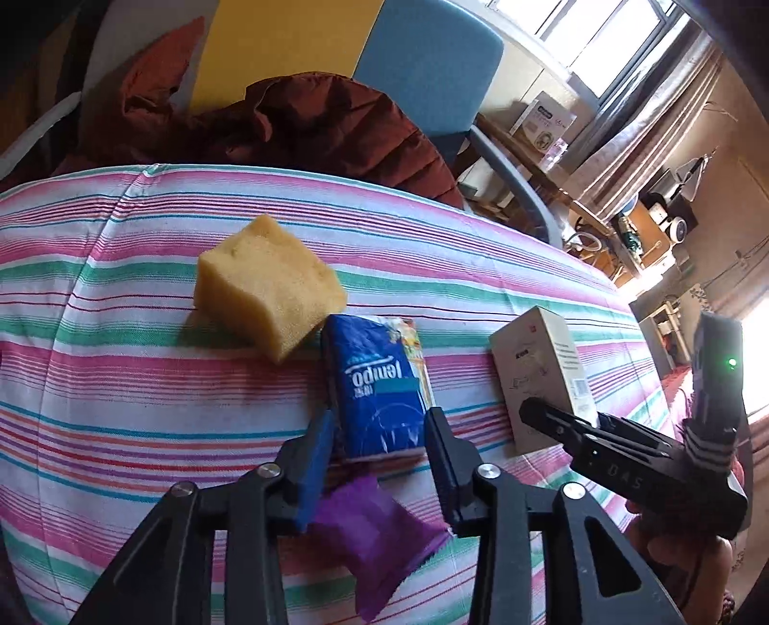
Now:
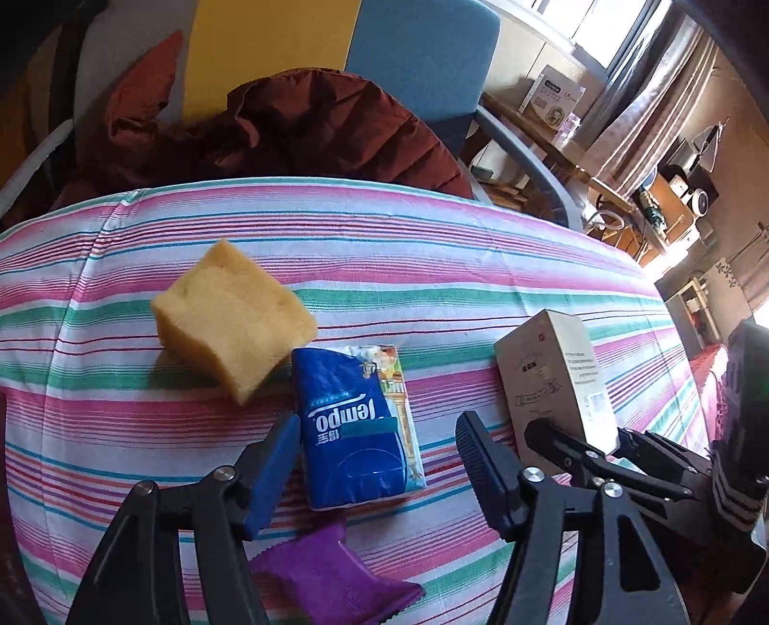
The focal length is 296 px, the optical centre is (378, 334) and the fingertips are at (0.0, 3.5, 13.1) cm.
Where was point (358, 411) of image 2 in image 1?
[388, 370]
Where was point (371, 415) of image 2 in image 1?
[398, 374]
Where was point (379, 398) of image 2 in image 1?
[404, 360]
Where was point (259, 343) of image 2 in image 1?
[302, 305]
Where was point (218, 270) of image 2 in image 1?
[262, 239]
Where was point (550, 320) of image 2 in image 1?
[540, 315]
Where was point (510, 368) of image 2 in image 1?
[504, 355]
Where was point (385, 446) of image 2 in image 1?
[410, 403]
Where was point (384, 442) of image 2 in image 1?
[410, 399]
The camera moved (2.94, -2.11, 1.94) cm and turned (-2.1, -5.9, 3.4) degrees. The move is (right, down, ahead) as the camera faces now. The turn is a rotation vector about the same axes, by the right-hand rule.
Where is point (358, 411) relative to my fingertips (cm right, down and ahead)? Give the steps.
In image 1: (388, 370)
Lens distortion: small
With the camera's turn undone = (388, 370) rotated by (2.1, 5.9, -3.4) degrees = (420, 358)
Shift in x = 420 - 358 = 62 px
Pixels from centre = 420 - 378 = 42 px
Depth = (focal length × move right - pixels from centre × move ahead) / shift = (296 × 2.94 - 42 × 1.94) / 62 = (870.24 - 81.48) / 62 = 788.76 / 62 = 12.7 cm
Right of the camera = (x - centre x) × depth / focal length = (358 - 378) × 12.7 / 296 = -0.9 cm
Down from the camera = (y - centre y) × depth / focal length = (411 - 334) × 12.7 / 296 = 3.3 cm
From the fingertips = (right, down, depth) - fingertips = (-0.9, 3.3, 12.7) - (0.0, 3.5, 13.1) = (-0.9, -0.2, -0.4) cm
Between the fingers? yes
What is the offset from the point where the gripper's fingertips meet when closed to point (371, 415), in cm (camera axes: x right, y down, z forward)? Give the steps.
In image 1: (398, 374)
Lens distortion: small
With the camera's turn undone = (398, 374) rotated by (2.1, 5.9, -3.4) degrees = (431, 361)
Shift in x = 431 - 371 = 60 px
Pixels from centre = 431 - 378 = 53 px
Depth = (focal length × move right - pixels from centre × move ahead) / shift = (296 × 2.94 - 53 × 1.94) / 60 = (870.24 - 102.82) / 60 = 767.42 / 60 = 12.8 cm
Right of the camera = (x - centre x) × depth / focal length = (371 - 378) × 12.8 / 296 = -0.3 cm
Down from the camera = (y - centre y) × depth / focal length = (415 - 334) × 12.8 / 296 = 3.5 cm
From the fingertips = (right, down, depth) - fingertips = (-0.3, 3.5, 12.8) - (0.0, 3.5, 13.1) = (-0.3, 0.0, -0.3) cm
Between the fingers? yes
